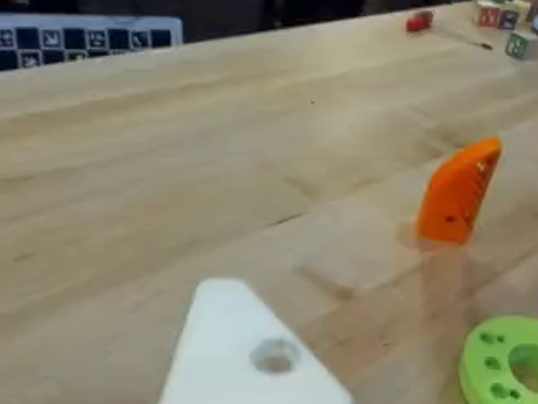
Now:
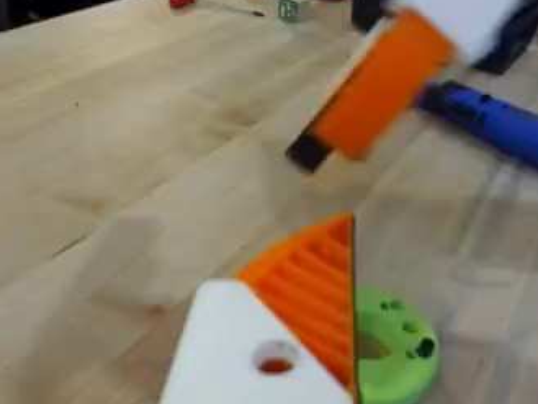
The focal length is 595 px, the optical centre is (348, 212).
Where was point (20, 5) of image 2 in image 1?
[270, 13]
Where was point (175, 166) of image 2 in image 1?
[385, 171]
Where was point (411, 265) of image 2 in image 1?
out of view
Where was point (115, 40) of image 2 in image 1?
[353, 51]
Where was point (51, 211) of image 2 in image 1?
[276, 188]
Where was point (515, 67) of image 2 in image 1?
out of view
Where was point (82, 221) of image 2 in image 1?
[299, 201]
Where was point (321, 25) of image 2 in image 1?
out of view
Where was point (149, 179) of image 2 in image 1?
[360, 177]
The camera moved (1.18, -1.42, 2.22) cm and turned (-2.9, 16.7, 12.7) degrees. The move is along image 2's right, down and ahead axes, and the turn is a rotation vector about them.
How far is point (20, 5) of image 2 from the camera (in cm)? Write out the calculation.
In image 1: (270, 13)
Lens distortion: small
Corrected for the turn = (270, 13) rotated by (2.9, -16.7, -12.7) degrees = (26, 3)
Shift in x = 26 - 20 = 6 px, too small to triangulate
Depth by eye ≈ 256.1 cm
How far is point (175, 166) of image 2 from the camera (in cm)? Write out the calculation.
In image 1: (385, 171)
Lens distortion: small
Corrected for the turn = (385, 171) rotated by (2.9, -16.7, -12.7) degrees = (196, 151)
Shift in x = 196 - 175 = 21 px
Pixels from centre = 196 - 348 = -152 px
Depth = (focal length × move right - pixels from centre × move ahead) / shift = (595 × 1.18 - (-152) × 2.22) / 21 = (702.1 - (-337.44)) / 21 = 1039.54 / 21 = 49.5 cm
